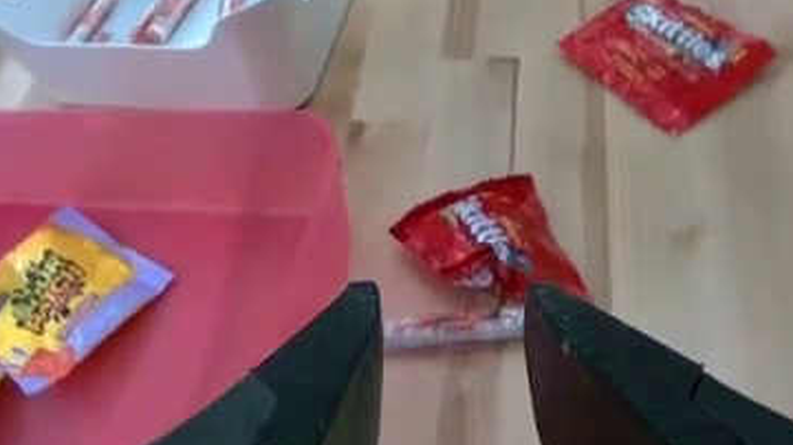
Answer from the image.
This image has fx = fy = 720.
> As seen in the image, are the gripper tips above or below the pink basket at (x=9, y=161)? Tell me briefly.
The gripper tips appear below the pink basket at (x=9, y=161) in the image.
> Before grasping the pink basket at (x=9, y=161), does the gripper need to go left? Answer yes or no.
yes
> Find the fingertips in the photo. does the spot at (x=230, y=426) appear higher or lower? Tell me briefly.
In the photo, the spot at (x=230, y=426) appears lower than the fingertips.
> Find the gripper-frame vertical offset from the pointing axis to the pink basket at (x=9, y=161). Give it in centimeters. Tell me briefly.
Shift 5.7 cm down.
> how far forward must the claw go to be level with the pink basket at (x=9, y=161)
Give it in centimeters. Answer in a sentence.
The approach-axis offset between the TCP and the pink basket at (x=9, y=161) is 25.0 cm.
